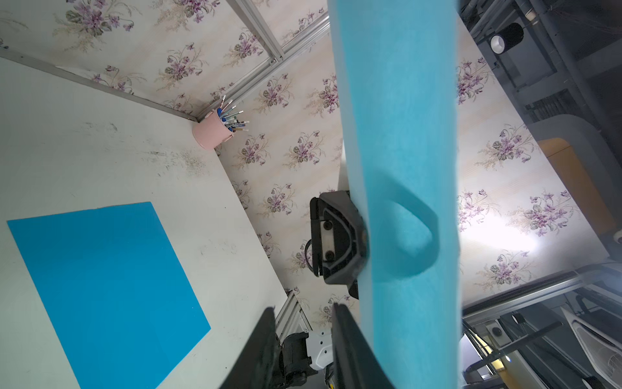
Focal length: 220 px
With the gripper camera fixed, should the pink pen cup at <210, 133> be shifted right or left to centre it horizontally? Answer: right
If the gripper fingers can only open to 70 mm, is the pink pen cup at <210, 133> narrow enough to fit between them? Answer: no
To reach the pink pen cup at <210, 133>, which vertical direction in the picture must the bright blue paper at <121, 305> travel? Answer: up
